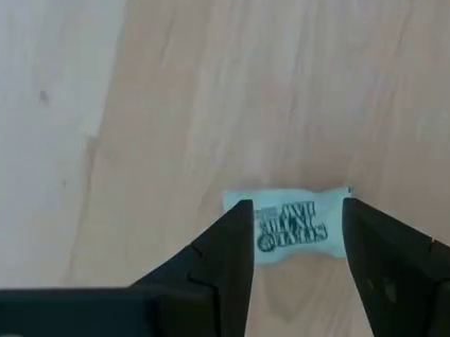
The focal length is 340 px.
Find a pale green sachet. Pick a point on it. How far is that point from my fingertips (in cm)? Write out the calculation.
Where the fingertips would meet: at (295, 209), depth ≈ 11.0 cm
Pale green sachet: at (297, 214), depth ≈ 16.0 cm
Ahead = object depth − fingertip depth = 16.0 − 11.0 = 5.0 cm
Right of the fingertips ≈ 0.6 cm
Down from the fingertips ≈ 1.1 cm
Total distance = √(ahead² + right² + down²) = √(5.0² + 0.6² + 1.1²) = 5.2 cm
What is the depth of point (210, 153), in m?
0.170
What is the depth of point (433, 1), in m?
0.158
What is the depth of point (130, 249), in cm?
17.4
